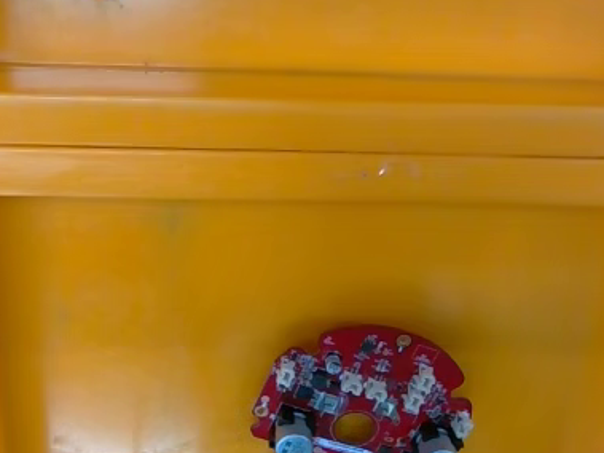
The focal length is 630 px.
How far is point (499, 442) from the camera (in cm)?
29.0
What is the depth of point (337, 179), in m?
0.187
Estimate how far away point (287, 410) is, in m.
0.268
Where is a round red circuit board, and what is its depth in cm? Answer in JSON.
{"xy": [391, 388], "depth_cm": 26.3}
